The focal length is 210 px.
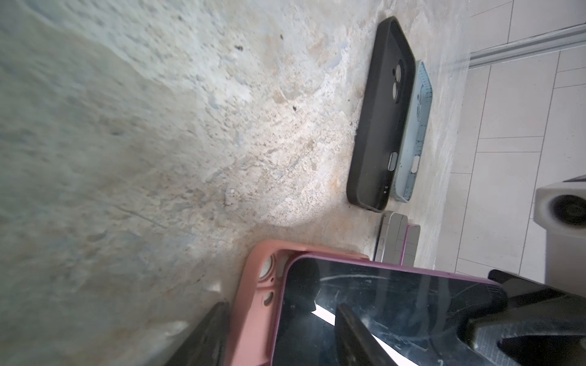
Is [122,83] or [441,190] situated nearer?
[122,83]

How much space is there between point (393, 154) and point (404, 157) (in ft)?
0.196

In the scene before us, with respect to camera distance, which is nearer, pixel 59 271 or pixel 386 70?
pixel 59 271

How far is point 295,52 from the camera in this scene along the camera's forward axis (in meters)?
0.110

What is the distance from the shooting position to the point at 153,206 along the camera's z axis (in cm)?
7.2

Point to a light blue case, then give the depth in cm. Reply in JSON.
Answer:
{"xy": [417, 127], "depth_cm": 28.0}

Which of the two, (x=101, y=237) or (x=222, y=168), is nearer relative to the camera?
(x=101, y=237)

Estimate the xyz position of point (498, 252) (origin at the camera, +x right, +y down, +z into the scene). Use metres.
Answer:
(0.584, 0.145, 0.552)

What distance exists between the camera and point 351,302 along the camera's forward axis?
120 millimetres

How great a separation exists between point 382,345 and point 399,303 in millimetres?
27

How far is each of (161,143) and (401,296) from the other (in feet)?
0.510

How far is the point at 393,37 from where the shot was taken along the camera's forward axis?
17.9cm

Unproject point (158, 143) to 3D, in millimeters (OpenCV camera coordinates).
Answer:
(-43, -17, 71)

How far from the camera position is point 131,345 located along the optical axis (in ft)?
0.237

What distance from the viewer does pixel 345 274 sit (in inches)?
4.63

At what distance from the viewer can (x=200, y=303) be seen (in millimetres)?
89

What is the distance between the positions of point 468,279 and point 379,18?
203mm

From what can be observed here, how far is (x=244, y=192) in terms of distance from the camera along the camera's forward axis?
9.8 cm
